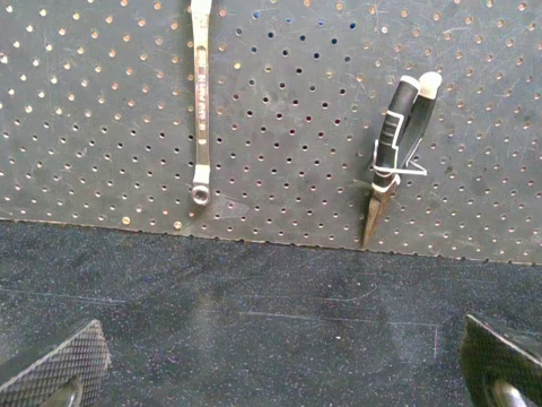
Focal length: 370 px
**What is the direct line distance between the surface at (375, 179) and the wrench at (199, 102)? [centimetres]**
About 17 centimeters

**What is the distance between the camera and the surface at (518, 327)? [centimetres]**
About 31 centimeters

**Say the depth of the surface at (116, 150). [centimetres]**
About 34 centimeters

**So how far away from us is the surface at (503, 185) in this picture? [centimetres]**
About 34 centimeters

**What's the range from the camera to the wrench at (199, 102)? [centimetres]**
About 31 centimeters

**How far away from the viewer does the surface at (297, 130) sit? [centimetres]**
About 33 centimeters

**Where along the depth axis is the surface at (375, 179), counting from the camera? [centimetres]**
About 32 centimeters

**Which sits in front relative to the camera, the surface at (259, 182) or the surface at (452, 68)?**
The surface at (452, 68)

